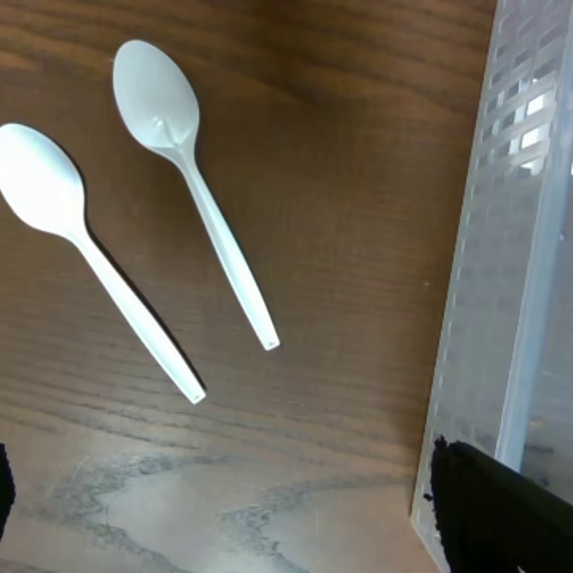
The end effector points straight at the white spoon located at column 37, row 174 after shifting 8.8 cm to the left and 1.0 cm up.
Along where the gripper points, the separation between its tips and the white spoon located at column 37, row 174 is 18.4 cm.
